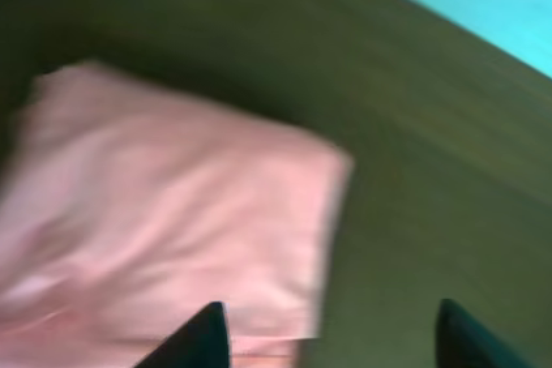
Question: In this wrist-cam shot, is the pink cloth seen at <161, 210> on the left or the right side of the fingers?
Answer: left

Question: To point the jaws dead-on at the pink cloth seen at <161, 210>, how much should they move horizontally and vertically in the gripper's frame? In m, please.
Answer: left: 0.114, down: 0.073

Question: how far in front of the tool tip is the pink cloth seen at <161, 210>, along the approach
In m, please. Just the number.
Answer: 0.168

